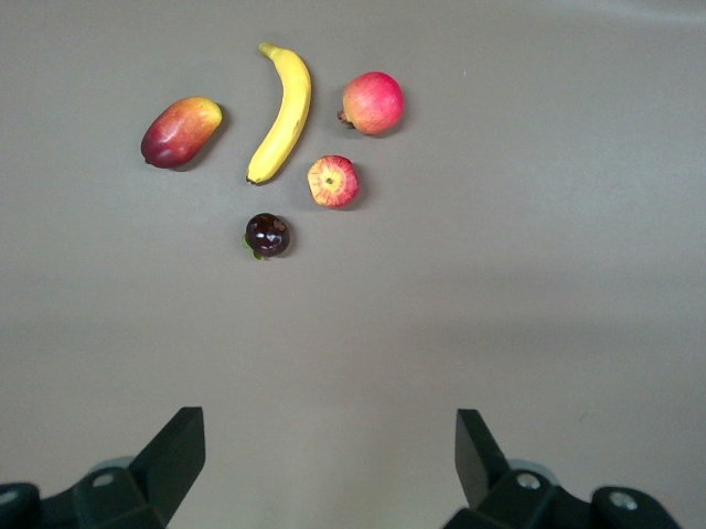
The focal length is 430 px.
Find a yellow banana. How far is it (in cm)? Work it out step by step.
Pixel: (278, 143)
Opposite edges: (275, 173), (286, 49)
Size in pixels = √((286 - 275)² + (173 - 49)²) = 124 px
Actual size ≈ 16.4 cm
Distance = focal length · actual size / size in pixels = 430 · 16.4 / 124 = 56.9 cm
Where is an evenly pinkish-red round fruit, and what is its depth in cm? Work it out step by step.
Pixel: (373, 98)
Opposite edges: (358, 130), (388, 74)
Size in pixels = √((388 - 358)² + (130 - 74)²) = 64 px
Actual size ≈ 7.6 cm
Distance = focal length · actual size / size in pixels = 430 · 7.6 / 64 = 51.1 cm
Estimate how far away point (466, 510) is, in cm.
8.8
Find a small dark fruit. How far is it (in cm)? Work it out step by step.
Pixel: (266, 237)
Opposite edges: (246, 245), (286, 225)
Size in pixels = √((286 - 246)² + (245 - 225)²) = 45 px
Actual size ≈ 6.1 cm
Distance = focal length · actual size / size in pixels = 430 · 6.1 / 45 = 58.3 cm
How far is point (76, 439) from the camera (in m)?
0.669
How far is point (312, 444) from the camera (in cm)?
65.5
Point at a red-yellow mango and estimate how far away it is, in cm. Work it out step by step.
Pixel: (172, 140)
Opposite edges: (153, 164), (207, 98)
Size in pixels = √((207 - 153)² + (164 - 98)²) = 85 px
Actual size ≈ 11.7 cm
Distance = focal length · actual size / size in pixels = 430 · 11.7 / 85 = 59.2 cm
